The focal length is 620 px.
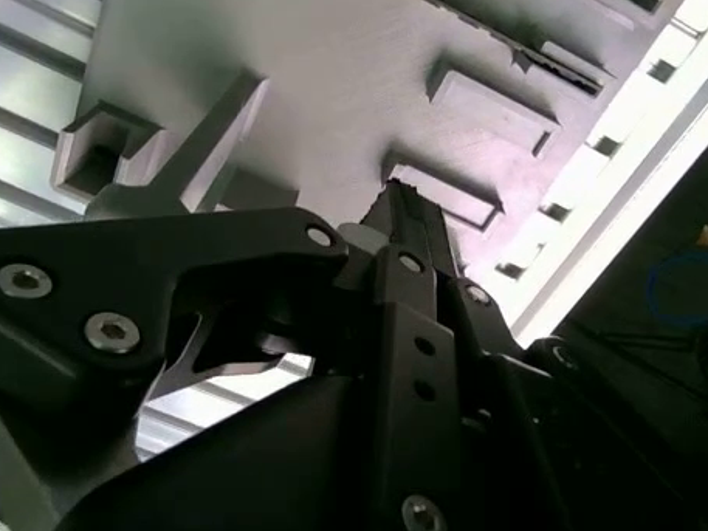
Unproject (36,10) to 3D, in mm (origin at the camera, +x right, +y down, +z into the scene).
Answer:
(-141, -113, 269)

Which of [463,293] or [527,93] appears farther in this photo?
[527,93]

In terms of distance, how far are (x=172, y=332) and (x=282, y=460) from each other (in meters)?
0.033

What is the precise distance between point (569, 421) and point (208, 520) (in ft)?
0.190

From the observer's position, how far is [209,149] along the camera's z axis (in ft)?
0.663

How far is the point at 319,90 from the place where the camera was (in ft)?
0.896

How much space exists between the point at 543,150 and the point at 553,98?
0.92 inches

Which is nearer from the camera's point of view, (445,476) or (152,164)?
(445,476)

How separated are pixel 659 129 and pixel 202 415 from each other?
31.0 centimetres

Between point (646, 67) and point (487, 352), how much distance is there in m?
0.215

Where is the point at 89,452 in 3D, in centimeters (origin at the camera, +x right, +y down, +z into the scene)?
(-3.2, 2.3, 7.4)

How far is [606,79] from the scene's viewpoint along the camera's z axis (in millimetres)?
244

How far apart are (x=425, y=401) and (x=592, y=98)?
20.1 centimetres

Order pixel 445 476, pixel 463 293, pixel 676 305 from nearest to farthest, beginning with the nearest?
pixel 445 476
pixel 463 293
pixel 676 305

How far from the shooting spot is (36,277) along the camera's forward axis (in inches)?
3.09

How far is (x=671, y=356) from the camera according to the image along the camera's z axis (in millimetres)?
1323

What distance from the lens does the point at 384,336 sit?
0.314ft

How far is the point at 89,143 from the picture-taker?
10.72 inches

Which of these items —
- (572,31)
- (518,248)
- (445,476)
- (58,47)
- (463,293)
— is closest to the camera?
(445,476)

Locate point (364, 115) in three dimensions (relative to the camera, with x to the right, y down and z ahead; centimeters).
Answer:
(0.5, -6.8, 27.8)

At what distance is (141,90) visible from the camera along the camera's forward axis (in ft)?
0.916

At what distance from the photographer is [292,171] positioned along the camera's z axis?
0.294 meters
